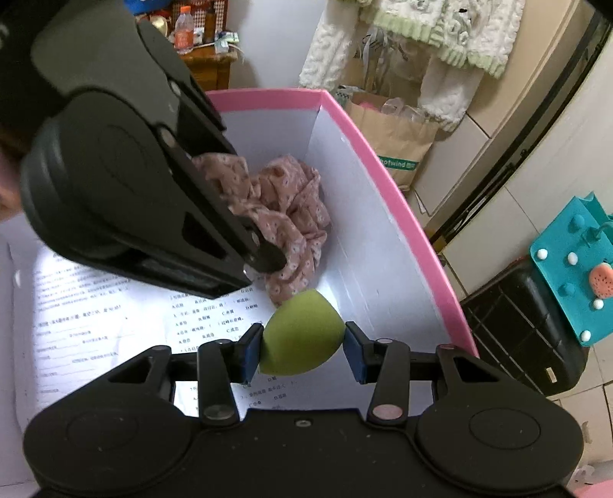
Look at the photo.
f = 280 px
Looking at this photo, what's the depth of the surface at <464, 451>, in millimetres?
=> ~39mm
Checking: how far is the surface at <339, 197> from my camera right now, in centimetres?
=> ~18.2cm
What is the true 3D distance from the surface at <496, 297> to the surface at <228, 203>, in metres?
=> ~0.678m
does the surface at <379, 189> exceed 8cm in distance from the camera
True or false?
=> True
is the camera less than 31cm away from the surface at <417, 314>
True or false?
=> True
